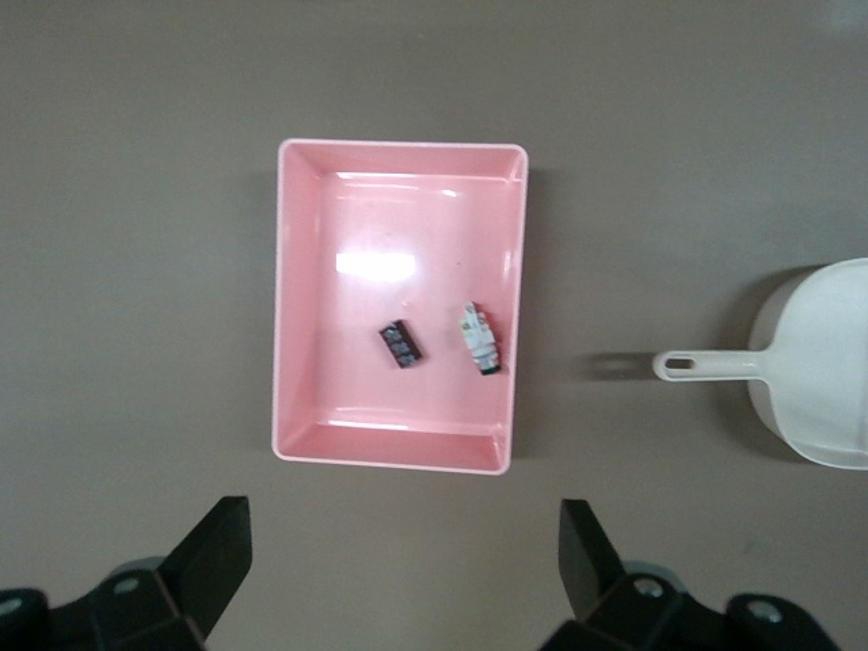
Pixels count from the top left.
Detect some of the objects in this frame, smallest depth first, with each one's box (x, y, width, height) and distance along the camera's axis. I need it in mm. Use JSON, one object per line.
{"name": "white plastic scoop", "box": [654, 259, 214, 210], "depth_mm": 589}
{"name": "pink plastic tray", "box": [273, 140, 255, 335], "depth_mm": 611}

